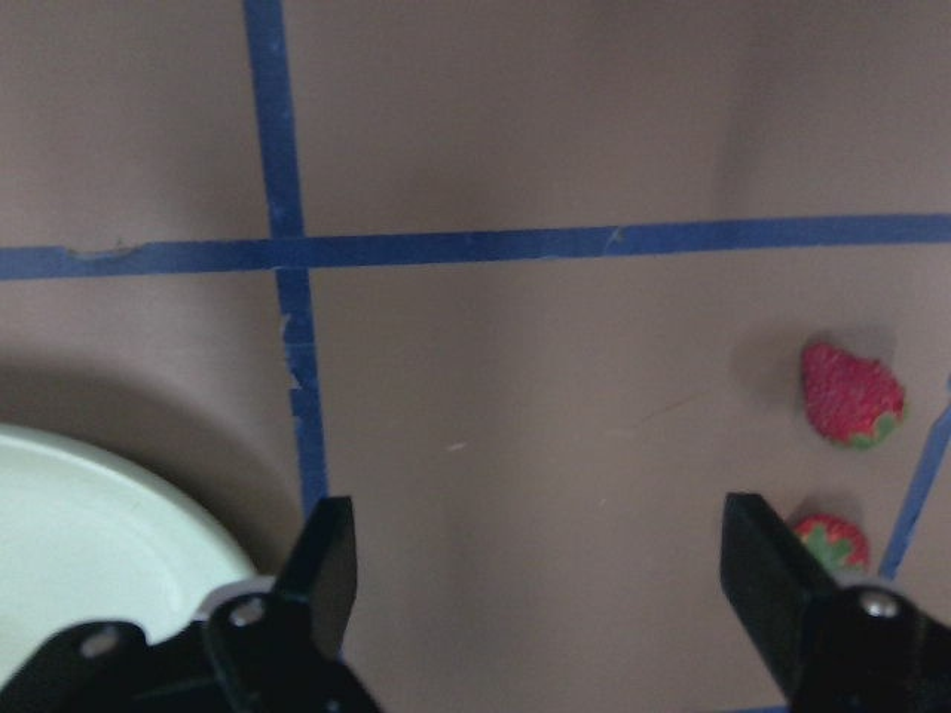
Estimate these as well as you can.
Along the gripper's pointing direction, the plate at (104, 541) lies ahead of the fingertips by 6.6 cm.
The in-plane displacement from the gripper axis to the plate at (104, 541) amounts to 14.3 cm left and 4.0 cm down.
